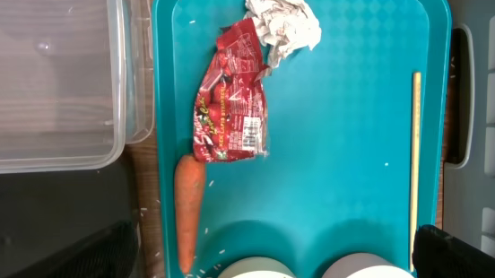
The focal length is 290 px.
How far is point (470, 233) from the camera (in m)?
0.32
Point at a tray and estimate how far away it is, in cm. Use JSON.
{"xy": [304, 206], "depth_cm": 32.7}
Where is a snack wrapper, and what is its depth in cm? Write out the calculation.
Location: (230, 108)
Edge pixels: (229, 161), (231, 26)
Apparent size = sqrt((231 - 229)^2 + (161 - 26)^2) = 135 px
True size ≈ 12.5 cm
Distance = focal length * true size / apparent size = 290 * 12.5 / 135 = 26.9 cm
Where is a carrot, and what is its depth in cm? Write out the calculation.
Location: (190, 169)
Edge pixels: (176, 213), (199, 213)
Apparent size = 199 - 176 = 23 px
True size ≈ 2.2 cm
Distance = focal length * true size / apparent size = 290 * 2.2 / 23 = 27.7 cm
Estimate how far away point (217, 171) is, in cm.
30.7
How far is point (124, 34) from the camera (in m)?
0.19
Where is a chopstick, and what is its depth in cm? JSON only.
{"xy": [415, 142], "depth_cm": 33.3}
